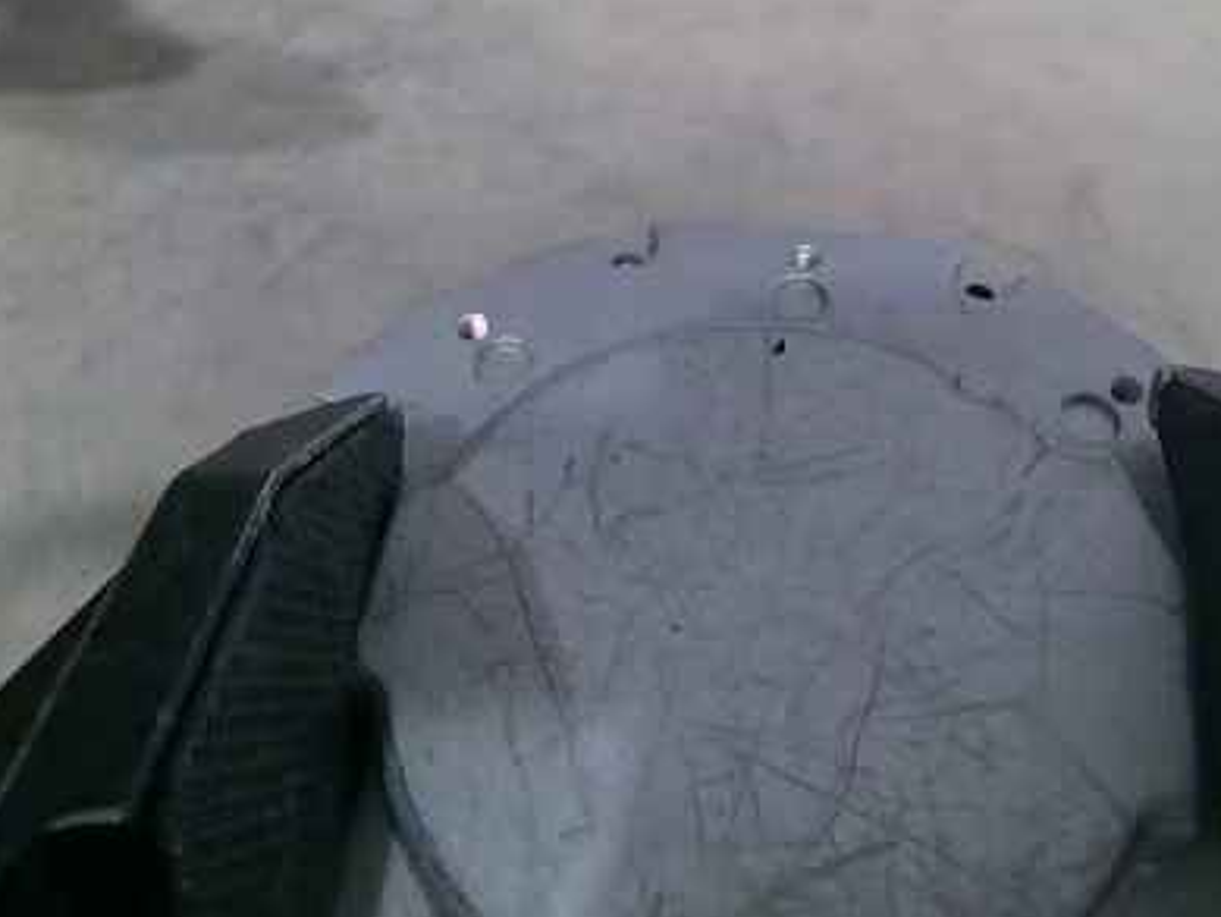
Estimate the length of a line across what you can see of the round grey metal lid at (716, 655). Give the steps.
True size: about 5.9 cm
Edges: (387, 687), (1181, 611)
Size in pixels = sqrt((1181 - 387)^2 + (687 - 611)^2) = 798 px
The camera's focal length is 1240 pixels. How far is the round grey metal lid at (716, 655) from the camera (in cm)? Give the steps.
Depth = focal length * true size / size in pixels = 1240 * 5.9 / 798 = 9.2 cm
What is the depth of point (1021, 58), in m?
0.196
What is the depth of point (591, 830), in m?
0.082
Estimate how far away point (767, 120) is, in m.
0.187
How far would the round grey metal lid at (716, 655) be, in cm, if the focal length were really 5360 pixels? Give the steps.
Depth = focal length * true size / size in pixels = 5360 * 5.9 / 798 = 39.6 cm
